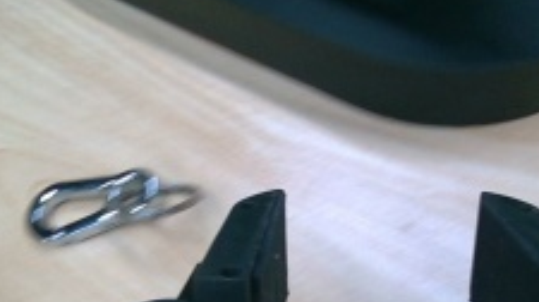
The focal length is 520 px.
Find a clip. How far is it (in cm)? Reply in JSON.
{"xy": [104, 202], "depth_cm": 18.8}
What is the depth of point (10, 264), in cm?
17.9
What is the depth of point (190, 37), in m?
0.229
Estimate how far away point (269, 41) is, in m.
0.199
